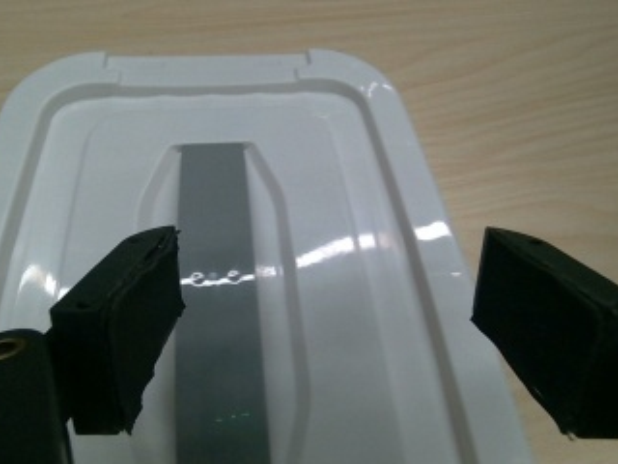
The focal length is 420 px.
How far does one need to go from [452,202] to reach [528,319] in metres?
0.101

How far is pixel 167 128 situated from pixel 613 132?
8.38 inches

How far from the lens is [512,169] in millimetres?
191

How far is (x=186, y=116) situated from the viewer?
182 millimetres

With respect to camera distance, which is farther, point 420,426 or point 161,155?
point 161,155

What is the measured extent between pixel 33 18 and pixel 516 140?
0.249 m

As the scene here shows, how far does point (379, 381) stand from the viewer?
0.137 metres

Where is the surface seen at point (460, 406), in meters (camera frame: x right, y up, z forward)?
(0.048, -0.055, 0.134)

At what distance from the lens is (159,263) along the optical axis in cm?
8.1

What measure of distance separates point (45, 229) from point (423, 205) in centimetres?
14.5

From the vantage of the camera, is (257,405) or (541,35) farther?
(541,35)

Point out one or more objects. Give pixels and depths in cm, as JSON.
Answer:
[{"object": "grey strip handle", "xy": [215, 298], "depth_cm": 14.1}]

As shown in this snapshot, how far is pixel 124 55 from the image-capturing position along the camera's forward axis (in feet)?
0.664

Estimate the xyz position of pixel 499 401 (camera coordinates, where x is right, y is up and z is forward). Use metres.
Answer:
(0.061, -0.054, 0.137)

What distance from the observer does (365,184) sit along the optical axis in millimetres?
177

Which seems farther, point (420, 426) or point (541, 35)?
point (541, 35)

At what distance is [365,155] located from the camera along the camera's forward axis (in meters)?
0.183

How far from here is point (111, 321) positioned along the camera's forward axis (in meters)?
0.064
